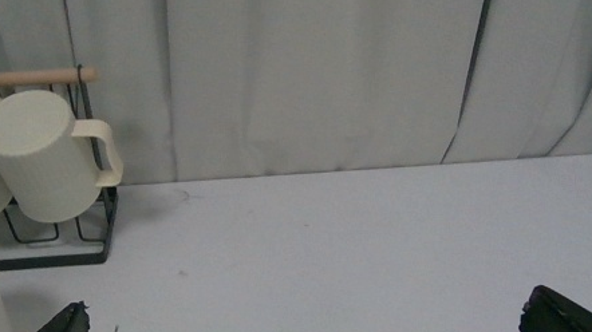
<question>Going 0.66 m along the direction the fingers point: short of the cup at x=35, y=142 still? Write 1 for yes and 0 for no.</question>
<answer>0</answer>
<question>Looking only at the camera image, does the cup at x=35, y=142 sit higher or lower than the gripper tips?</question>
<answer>The cup at x=35, y=142 is higher in the camera image.</answer>
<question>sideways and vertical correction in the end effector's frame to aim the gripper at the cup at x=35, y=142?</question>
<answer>Move the gripper 17.3 cm left and 11.4 cm down.</answer>
